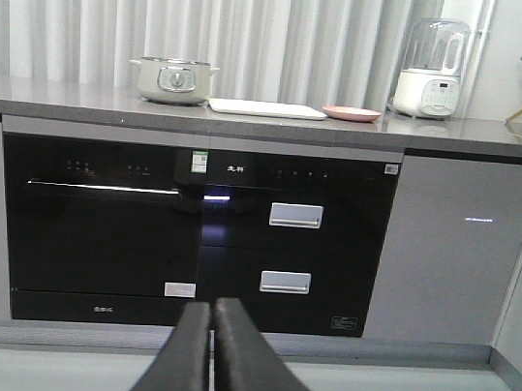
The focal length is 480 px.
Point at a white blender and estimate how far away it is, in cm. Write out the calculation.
Position in the image: (433, 68)
Edge pixels: (402, 63), (459, 72)
Size in pixels = sqrt((459 - 402)**2 + (72 - 63)**2) = 58 px
Actual size ~ 22.7 cm
Depth = focal length * actual size / size in pixels = 480 * 22.7 / 58 = 187.9 cm
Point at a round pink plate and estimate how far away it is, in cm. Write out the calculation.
Position in the image: (351, 112)
Edge pixels: (323, 110), (379, 117)
Size in pixels = sqrt((379 - 323)**2 + (117 - 110)**2) = 56 px
Actual size ~ 17.9 cm
Depth = focal length * actual size / size in pixels = 480 * 17.9 / 56 = 153.4 cm
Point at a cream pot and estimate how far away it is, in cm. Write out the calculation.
Position in the image: (171, 80)
Edge pixels: (138, 77), (210, 84)
Size in pixels = sqrt((210 - 138)**2 + (84 - 77)**2) = 72 px
Actual size ~ 23.5 cm
Depth = focal length * actual size / size in pixels = 480 * 23.5 / 72 = 156.7 cm
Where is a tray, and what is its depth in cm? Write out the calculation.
Position in the image: (267, 108)
Edge pixels: (208, 104), (326, 114)
Size in pixels = sqrt((326 - 208)**2 + (114 - 104)**2) = 118 px
Actual size ~ 38.5 cm
Depth = focal length * actual size / size in pixels = 480 * 38.5 / 118 = 156.6 cm
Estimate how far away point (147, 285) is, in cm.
154.3
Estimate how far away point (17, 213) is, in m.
1.425
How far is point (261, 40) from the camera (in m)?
1.927
